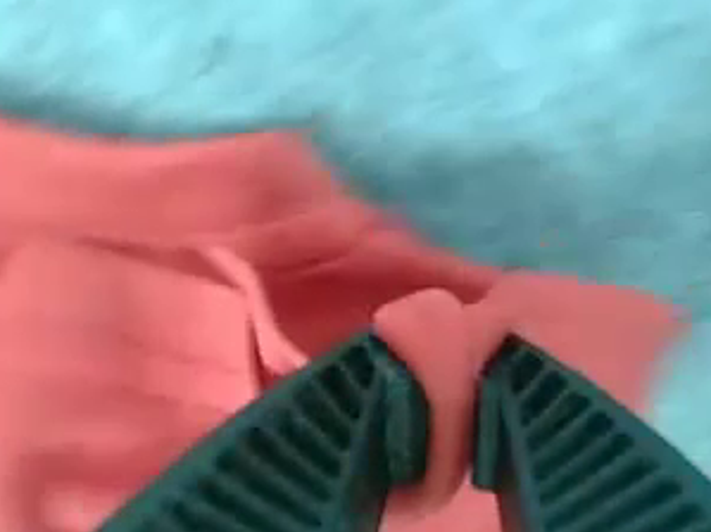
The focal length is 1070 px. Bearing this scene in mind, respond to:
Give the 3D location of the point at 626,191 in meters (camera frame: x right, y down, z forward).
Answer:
(0.048, -0.013, 0.186)

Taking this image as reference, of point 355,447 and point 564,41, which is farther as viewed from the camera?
point 564,41

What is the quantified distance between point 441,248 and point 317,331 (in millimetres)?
26

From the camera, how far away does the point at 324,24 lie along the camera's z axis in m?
0.18

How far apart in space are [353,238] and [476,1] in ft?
0.15

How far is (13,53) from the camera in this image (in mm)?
185

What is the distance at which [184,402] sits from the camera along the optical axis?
187mm

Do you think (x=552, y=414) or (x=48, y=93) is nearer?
(x=552, y=414)

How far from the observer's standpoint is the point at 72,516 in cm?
18.9

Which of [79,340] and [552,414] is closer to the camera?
[552,414]

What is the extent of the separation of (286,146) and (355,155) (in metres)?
0.01

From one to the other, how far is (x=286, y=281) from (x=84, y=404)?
0.04 meters

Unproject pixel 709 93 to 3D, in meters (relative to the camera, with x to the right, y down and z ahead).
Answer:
(0.061, -0.030, 0.178)

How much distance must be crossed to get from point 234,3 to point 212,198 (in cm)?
3.3

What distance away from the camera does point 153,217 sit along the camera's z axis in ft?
0.59

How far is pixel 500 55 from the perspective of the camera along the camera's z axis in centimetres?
17.9

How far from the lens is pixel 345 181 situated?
186mm

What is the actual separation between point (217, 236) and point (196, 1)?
39 mm

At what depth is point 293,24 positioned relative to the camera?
0.591 feet

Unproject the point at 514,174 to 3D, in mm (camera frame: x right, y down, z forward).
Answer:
(28, -16, 186)

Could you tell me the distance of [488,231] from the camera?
19.0cm
